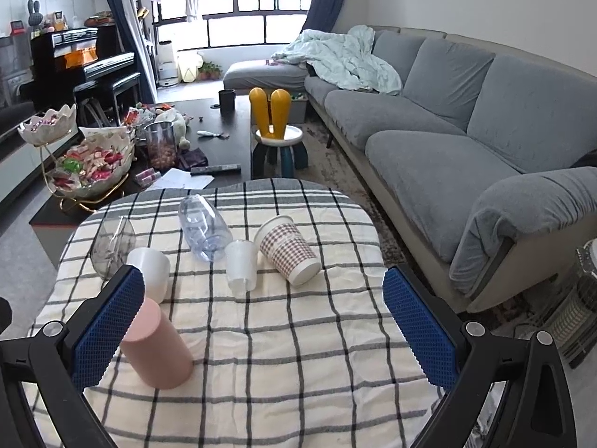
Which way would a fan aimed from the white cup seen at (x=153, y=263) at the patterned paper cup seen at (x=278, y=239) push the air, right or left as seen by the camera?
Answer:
Right.
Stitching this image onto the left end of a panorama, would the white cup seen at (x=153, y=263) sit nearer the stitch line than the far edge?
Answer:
No.
